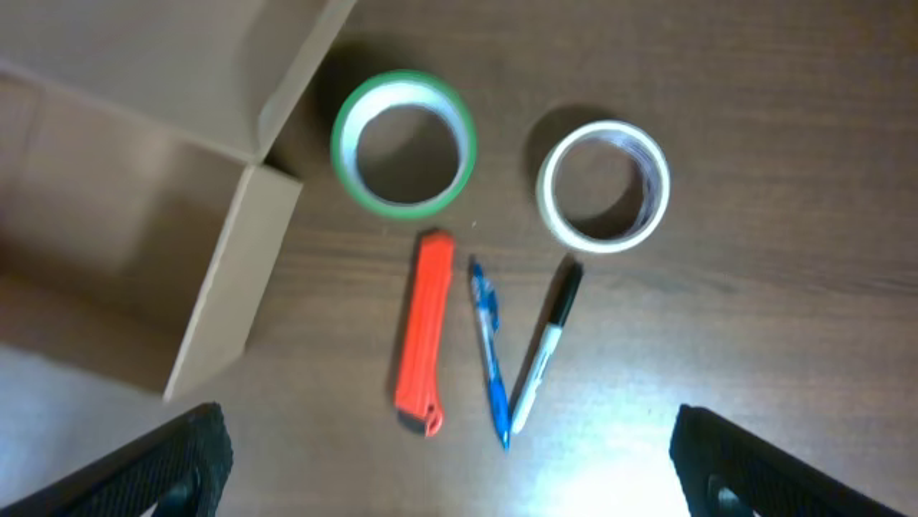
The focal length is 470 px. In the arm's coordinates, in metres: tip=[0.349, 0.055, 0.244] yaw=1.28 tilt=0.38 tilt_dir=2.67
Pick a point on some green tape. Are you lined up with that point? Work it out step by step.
Green tape: at (403, 88)
Spot straight below the gripper: (431, 285)
Error right in the picture ≈ -0.019 m
Error up in the picture ≈ 0.131 m
Picture right, in the arm's axes = (cos(yaw), sin(yaw)) = (cos(1.28), sin(1.28)) = (0.287, 0.958)
Picture up, in the arm's axes = (-sin(yaw), cos(yaw)) = (-0.958, 0.287)
Move = error right × picture right + error up × picture up = -0.019 × (0.287, 0.958) + 0.131 × (-0.958, 0.287) = (-0.131, 0.019) m
Goal = tip + move = (0.349, 0.055) + (-0.131, 0.019) = (0.218, 0.074) m
Distance to move = √((-0.131)² + 0.019²) = 0.132 m
Lined up (within 0.02 m)? 0.132 ≥ 0.02, so no
